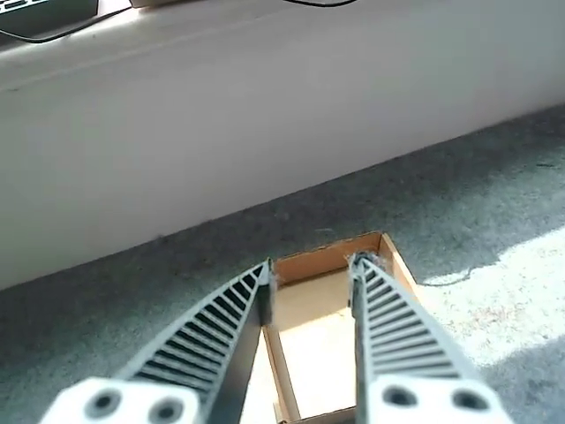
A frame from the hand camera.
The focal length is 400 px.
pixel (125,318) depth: 444 millimetres
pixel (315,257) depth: 429 millimetres
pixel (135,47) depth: 333 millimetres
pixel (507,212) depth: 472 millimetres
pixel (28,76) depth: 321 millimetres
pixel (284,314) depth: 419 millimetres
